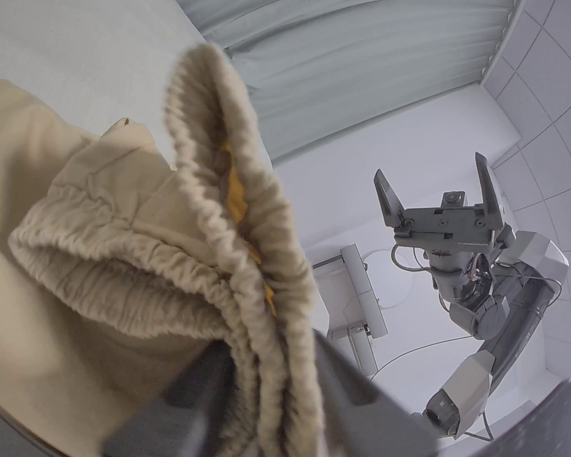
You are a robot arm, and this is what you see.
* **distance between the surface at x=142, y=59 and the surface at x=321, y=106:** 1557 mm
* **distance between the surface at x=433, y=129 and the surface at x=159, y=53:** 2337 mm
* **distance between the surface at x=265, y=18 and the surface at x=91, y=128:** 1156 mm
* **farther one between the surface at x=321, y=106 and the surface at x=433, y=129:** the surface at x=433, y=129
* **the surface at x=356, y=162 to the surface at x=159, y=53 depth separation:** 1643 mm
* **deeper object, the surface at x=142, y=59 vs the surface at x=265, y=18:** the surface at x=265, y=18
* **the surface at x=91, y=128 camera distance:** 131 mm
